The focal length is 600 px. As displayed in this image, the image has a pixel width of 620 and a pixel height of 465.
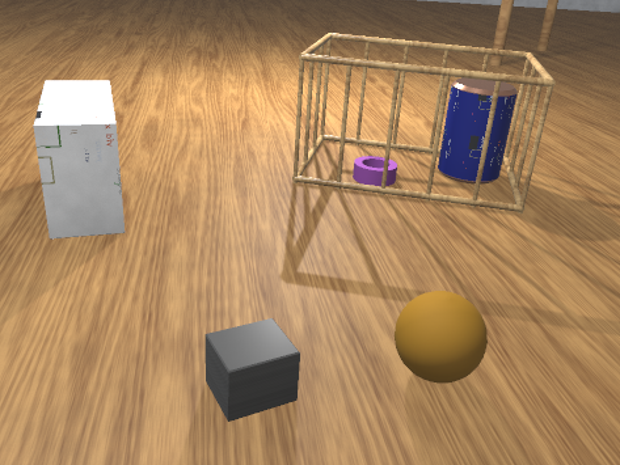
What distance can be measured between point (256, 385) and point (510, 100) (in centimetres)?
47.9

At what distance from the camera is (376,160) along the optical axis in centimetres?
70.7

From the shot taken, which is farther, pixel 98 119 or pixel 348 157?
pixel 348 157

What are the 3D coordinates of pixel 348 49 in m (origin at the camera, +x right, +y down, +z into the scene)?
(0.097, -0.469, 1.539)

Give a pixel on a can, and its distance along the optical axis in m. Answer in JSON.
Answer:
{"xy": [472, 130], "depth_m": 0.677}

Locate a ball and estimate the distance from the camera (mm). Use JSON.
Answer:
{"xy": [441, 337], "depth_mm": 346}

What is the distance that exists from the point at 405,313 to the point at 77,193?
11.83 inches

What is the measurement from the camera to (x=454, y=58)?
1522 mm

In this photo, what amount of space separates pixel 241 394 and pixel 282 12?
206.1cm

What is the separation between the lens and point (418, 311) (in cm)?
35.9

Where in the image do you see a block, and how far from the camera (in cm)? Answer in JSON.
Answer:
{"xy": [252, 368], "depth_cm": 32.6}

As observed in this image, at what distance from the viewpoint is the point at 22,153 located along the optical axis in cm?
69.8

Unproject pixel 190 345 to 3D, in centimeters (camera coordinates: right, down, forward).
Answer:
(-7.9, 7.4, 39.6)

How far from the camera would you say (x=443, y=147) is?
0.714m

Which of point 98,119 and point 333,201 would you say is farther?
point 333,201

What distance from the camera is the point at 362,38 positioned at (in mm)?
752

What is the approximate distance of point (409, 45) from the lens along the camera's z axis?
2.442ft

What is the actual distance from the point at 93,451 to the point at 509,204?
47.8 cm

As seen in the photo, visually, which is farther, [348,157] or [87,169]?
[348,157]

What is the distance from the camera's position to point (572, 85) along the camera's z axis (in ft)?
4.256
